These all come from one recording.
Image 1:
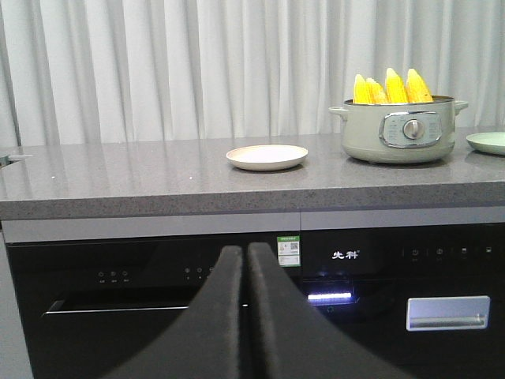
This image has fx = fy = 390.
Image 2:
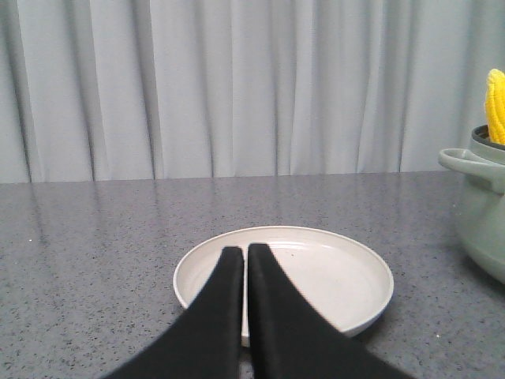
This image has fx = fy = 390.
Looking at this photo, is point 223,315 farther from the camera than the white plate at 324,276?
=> no
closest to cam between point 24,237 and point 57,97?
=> point 24,237
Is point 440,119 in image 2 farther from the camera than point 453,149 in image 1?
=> no
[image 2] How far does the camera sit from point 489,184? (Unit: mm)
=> 338
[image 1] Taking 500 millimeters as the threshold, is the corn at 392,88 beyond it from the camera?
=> yes
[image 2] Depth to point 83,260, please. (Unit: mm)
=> 453
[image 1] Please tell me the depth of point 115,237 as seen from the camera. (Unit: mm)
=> 765
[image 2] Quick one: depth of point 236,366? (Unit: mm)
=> 63
